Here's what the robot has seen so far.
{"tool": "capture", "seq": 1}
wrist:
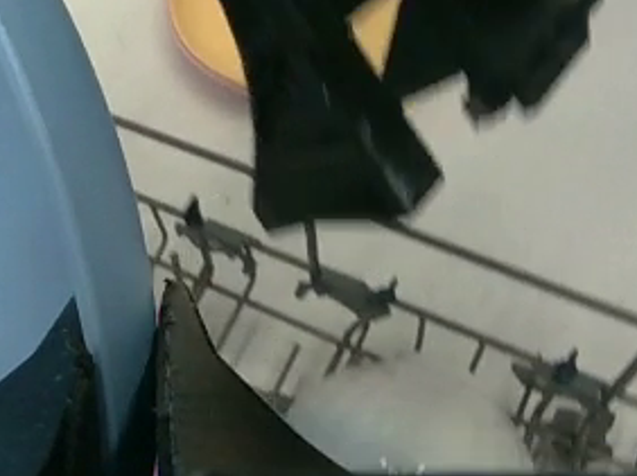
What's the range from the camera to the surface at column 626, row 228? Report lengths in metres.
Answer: It's about 0.549m away.
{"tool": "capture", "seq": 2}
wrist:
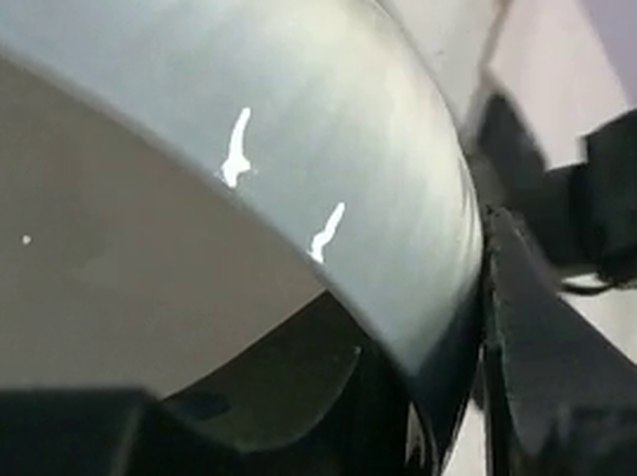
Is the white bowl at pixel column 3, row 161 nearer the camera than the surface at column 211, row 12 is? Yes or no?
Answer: no
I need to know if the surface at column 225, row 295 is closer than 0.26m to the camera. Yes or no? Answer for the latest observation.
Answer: yes
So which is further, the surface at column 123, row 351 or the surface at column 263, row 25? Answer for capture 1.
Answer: That would be the surface at column 263, row 25.
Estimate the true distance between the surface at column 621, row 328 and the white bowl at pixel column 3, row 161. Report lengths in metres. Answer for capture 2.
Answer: Approximately 0.597m.
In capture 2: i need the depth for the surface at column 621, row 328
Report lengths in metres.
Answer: Approximately 0.684m.
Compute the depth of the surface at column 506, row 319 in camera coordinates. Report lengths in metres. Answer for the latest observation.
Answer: Looks like 0.098m.
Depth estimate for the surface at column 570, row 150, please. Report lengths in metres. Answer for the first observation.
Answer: The surface at column 570, row 150 sits about 0.574m away.
